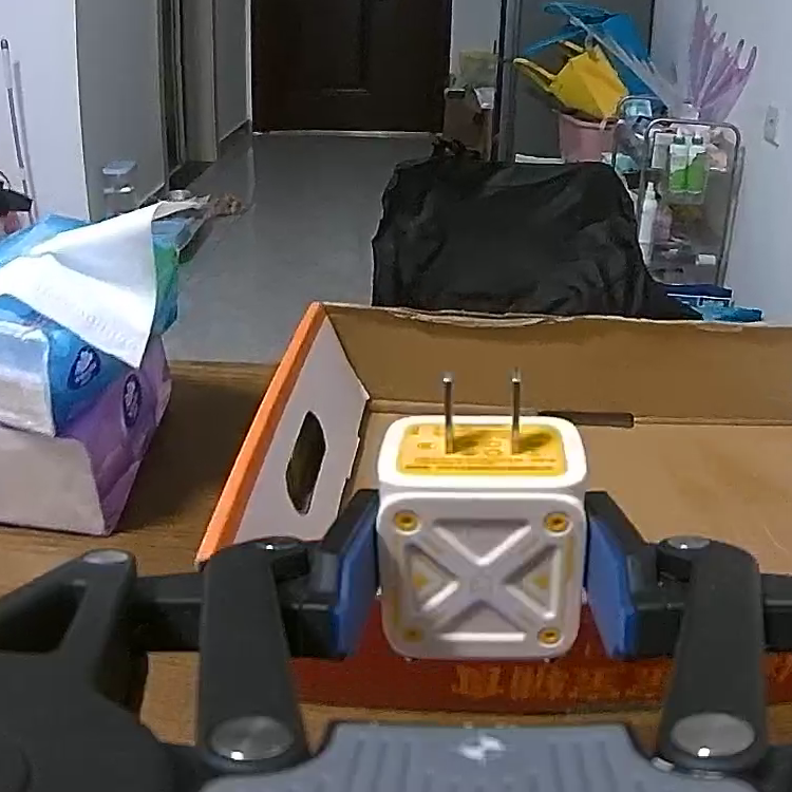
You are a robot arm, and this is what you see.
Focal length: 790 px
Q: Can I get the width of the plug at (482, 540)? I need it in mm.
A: about 36 millimetres
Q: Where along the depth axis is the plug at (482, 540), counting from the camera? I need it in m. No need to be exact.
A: about 0.14 metres
